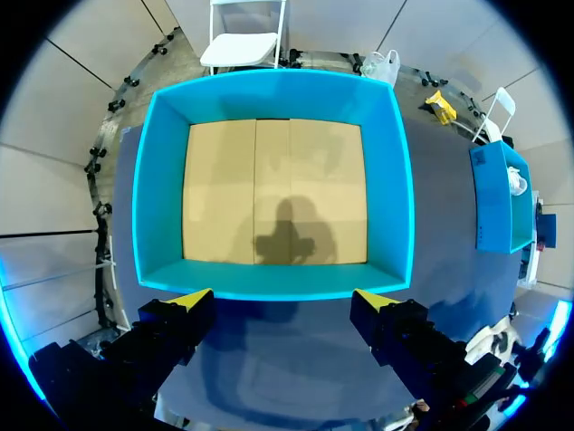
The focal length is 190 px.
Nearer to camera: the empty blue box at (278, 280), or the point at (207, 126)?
the empty blue box at (278, 280)
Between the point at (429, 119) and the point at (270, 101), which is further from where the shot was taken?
the point at (429, 119)
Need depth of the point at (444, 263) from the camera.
around 34.8cm
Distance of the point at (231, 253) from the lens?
around 33.5cm
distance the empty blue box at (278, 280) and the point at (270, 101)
around 28.5cm
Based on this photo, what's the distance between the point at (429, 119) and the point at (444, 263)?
around 152.2cm
